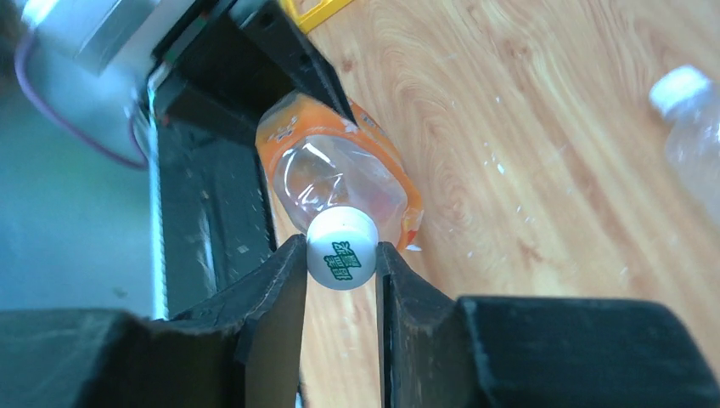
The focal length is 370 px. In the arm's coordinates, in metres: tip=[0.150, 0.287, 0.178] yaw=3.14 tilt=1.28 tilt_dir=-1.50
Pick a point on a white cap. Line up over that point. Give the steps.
White cap: at (343, 229)
Going straight down, the gripper lands at: (341, 246)
Gap right in the image ≈ 0.005 m
Gap up in the image ≈ 0.002 m
Image right, in the arm's axes = (cos(yaw), sin(yaw)) = (cos(3.14), sin(3.14)) = (-1.000, 0.002)
Image up, in the arm's axes = (-sin(yaw), cos(yaw)) = (-0.002, -1.000)
Move = gap right * image right + gap up * image up = 0.005 * (-1.000, 0.002) + 0.002 * (-0.002, -1.000) = (-0.005, -0.002) m
Target = tip + move = (0.150, 0.287) + (-0.005, -0.002) = (0.145, 0.285) m
Length of the move = sqrt((-0.005)^2 + (-0.002)^2) = 0.005 m
Lined up already (within 0.02 m)? 0.005 < 0.02, so yes
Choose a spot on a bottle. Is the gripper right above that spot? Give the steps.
Bottle: at (345, 191)
Going straight down, the gripper lands at: (341, 246)
Gap right in the image ≈ -0.001 m
Gap up in the image ≈ 0.028 m
Image right, in the arm's axes = (cos(yaw), sin(yaw)) = (cos(3.14), sin(3.14)) = (-1.000, 0.002)
Image up, in the arm's axes = (-sin(yaw), cos(yaw)) = (-0.002, -1.000)
Move = gap right * image right + gap up * image up = -0.001 * (-1.000, 0.002) + 0.028 * (-0.002, -1.000) = (0.001, -0.028) m
Target = tip + move = (0.150, 0.287) + (0.001, -0.028) = (0.151, 0.259) m
Length of the move = sqrt(0.001^2 + (-0.028)^2) = 0.028 m
Lined up (within 0.02 m)? 0.028 >= 0.02, so no
